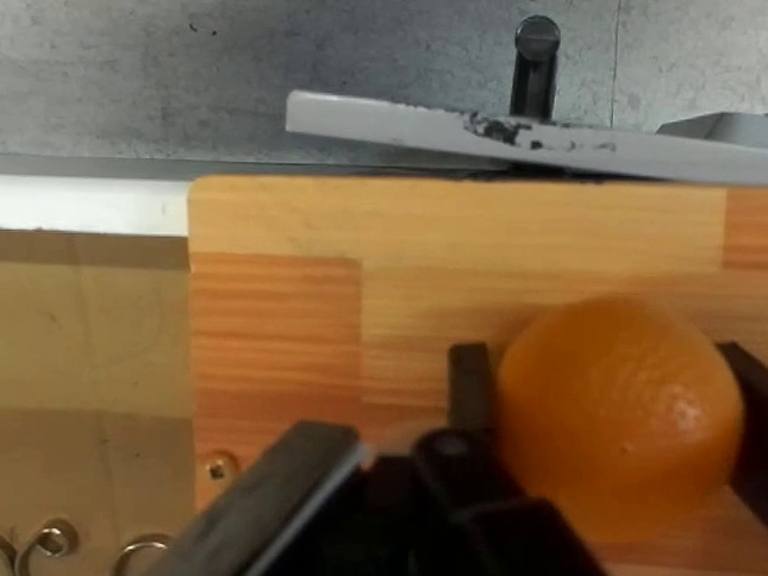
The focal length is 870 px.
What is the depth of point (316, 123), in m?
0.188
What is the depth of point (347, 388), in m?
0.180
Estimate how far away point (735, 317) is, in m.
0.168
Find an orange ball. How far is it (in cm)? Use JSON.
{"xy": [622, 419], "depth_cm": 14.2}
